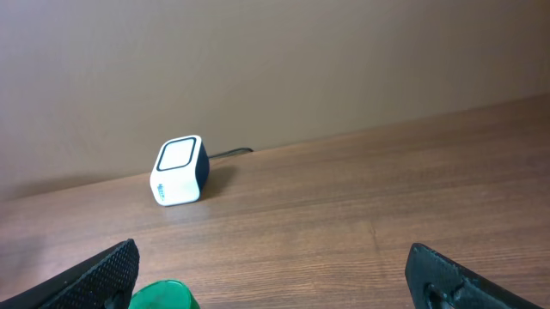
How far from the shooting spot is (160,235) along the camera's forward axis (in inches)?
17.50

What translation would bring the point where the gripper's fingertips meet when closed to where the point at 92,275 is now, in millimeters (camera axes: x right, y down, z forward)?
(-46, -3, -24)

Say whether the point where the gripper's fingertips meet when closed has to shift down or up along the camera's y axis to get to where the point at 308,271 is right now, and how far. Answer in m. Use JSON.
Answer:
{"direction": "down", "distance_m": 0.099}

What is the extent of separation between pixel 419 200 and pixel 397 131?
0.23 metres

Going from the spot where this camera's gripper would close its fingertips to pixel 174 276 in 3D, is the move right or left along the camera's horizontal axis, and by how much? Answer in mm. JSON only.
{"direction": "left", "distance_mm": 126}

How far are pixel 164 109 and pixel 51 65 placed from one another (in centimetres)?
24.7

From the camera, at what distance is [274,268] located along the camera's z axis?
330mm

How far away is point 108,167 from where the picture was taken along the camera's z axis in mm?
702

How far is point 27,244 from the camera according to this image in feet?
1.71

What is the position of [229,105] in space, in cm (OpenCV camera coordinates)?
(-9.5, -10.5, 60.9)

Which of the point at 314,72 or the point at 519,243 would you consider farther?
the point at 314,72

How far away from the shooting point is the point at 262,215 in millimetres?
429

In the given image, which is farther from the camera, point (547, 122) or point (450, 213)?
point (547, 122)

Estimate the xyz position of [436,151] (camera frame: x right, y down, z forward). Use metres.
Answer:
(0.278, -0.003, 0.469)

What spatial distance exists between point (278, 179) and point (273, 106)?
177mm

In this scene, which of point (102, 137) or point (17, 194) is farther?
point (17, 194)

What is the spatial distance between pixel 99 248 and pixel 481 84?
2.539 ft

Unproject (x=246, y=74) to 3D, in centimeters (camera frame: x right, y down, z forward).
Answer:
(-5.4, -16.4, 57.6)

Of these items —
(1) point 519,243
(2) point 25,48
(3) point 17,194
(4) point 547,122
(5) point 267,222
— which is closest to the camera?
(1) point 519,243

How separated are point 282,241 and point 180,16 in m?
0.45

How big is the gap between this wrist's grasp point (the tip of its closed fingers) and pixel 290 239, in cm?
28.4

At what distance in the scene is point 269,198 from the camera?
1.522ft

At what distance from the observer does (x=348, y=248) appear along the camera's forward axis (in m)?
0.33

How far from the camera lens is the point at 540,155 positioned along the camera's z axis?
0.40 metres

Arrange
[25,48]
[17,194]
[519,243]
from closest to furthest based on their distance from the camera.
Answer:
1. [519,243]
2. [25,48]
3. [17,194]

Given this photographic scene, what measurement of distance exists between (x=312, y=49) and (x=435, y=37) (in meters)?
0.23

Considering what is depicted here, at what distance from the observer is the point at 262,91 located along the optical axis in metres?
0.59
